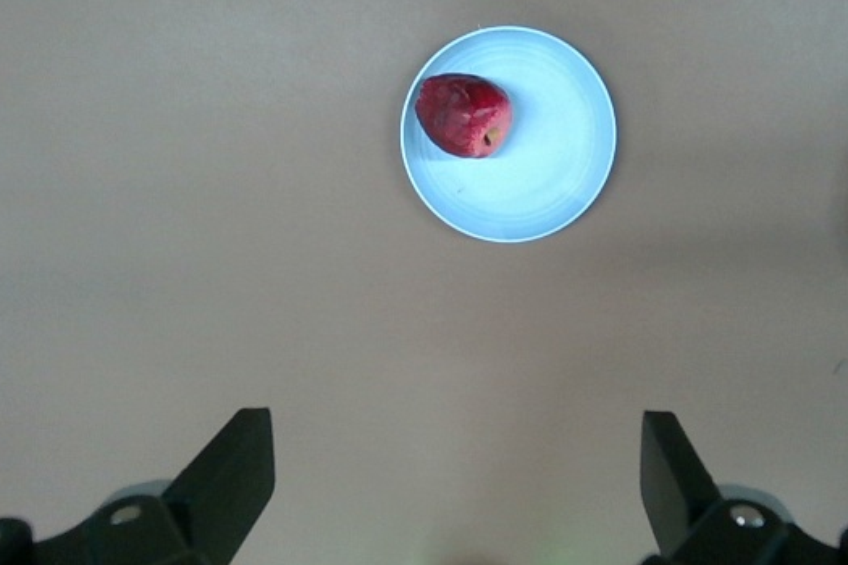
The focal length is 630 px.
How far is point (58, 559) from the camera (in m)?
0.102
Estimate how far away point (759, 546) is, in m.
0.097
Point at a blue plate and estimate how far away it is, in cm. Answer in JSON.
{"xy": [517, 196], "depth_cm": 60.5}
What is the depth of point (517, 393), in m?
0.654
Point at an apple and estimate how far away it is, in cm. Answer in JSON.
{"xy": [464, 112], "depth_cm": 52.3}
